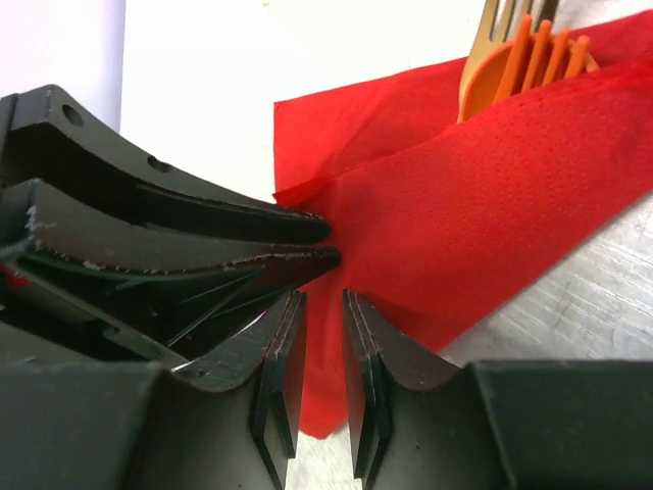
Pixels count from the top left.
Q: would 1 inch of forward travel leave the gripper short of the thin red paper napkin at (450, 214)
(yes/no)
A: No
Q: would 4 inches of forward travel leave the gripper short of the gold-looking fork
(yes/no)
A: No
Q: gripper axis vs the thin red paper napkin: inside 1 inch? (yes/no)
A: No
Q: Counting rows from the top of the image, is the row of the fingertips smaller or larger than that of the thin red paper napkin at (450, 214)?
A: Larger
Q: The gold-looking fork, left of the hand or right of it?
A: Right
